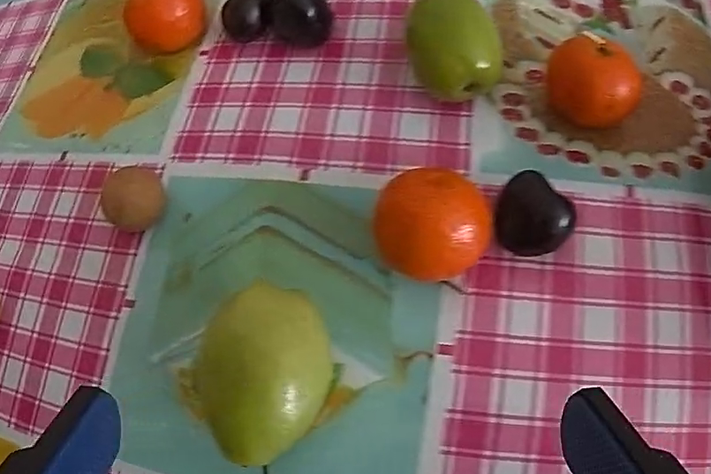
<question>From the camera's view, which side of the orange at 432,221 faces away from the large green fruit at 265,384, right or left, so a sideways reach there won't hit the large green fruit at 265,384?</question>
<answer>right</answer>
<question>If you stood behind the lens, would the large green fruit at 265,384 be on your right compared to the orange at 432,221?</question>
<answer>no</answer>
<question>Hit the dark plum sideways toward the nearest side edge of the frame. Which way is that, left or right?</question>
<answer>right</answer>
